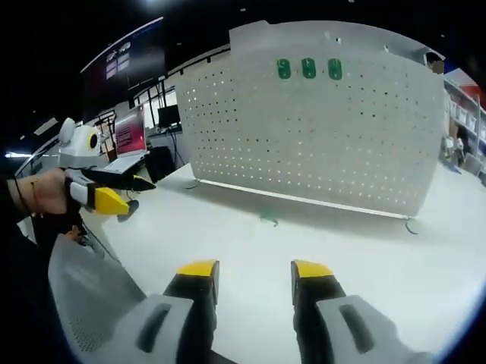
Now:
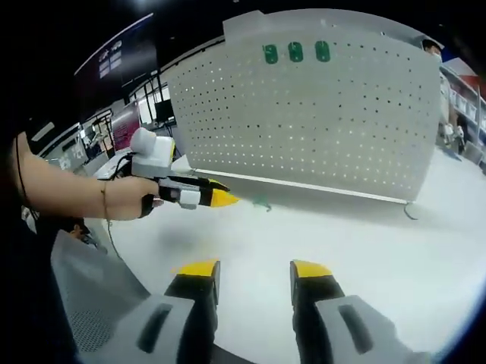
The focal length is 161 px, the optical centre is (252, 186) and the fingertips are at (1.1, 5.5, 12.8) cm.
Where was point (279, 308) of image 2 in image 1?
[279, 312]
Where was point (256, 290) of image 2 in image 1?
[256, 298]
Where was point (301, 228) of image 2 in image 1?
[303, 242]
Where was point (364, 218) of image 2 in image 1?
[365, 232]
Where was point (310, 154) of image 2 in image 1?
[315, 169]
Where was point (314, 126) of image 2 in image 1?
[320, 142]
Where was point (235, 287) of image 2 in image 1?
[234, 295]
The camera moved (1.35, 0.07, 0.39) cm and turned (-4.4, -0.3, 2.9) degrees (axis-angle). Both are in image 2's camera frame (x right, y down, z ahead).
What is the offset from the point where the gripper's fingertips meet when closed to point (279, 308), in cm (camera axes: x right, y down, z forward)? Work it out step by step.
In image 1: (279, 312)
Lens distortion: too large to triangulate
Depth by eye: about 17.1 cm
Right of the camera: about 3.6 cm
Down from the camera: about 16.7 cm
From the fingertips = (right, down, depth) - fingertips = (3.6, 16.7, 17.1) - (1.1, 5.5, 12.8) = (2.5, 11.2, 4.3) cm
Is that point where the fingertips would close? no
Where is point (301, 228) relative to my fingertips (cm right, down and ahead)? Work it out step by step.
In image 1: (303, 242)
Lens distortion: small
Corrected for the turn = (303, 242) rotated by (4.4, 0.3, -2.9) degrees = (305, 226)
Parallax in x = 305 - 301 = 4 px, too small to triangulate
Depth by eye: about 28.7 cm
Right of the camera: about 9.1 cm
Down from the camera: about 8.0 cm
From the fingertips = (right, down, depth) - fingertips = (9.1, 8.0, 28.7) - (1.1, 5.5, 12.8) = (8.0, 2.5, 15.9) cm
Is that point where the fingertips would close? no
